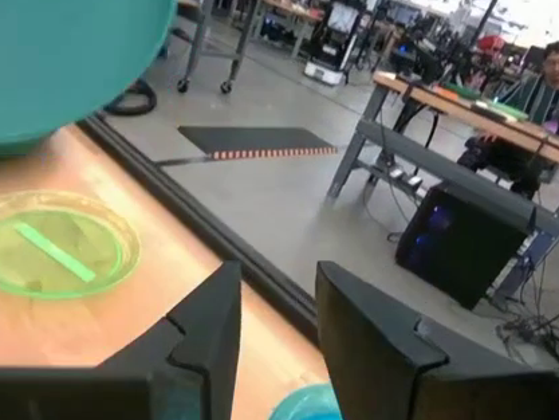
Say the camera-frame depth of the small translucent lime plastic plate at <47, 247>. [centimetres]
38 cm.
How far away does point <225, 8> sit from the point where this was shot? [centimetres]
553 cm.
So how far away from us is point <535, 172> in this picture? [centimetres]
241 cm.
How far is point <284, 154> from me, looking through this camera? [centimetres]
334 cm.
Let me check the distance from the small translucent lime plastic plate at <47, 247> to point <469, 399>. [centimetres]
41 cm.
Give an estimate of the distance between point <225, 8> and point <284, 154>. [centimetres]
318 cm.
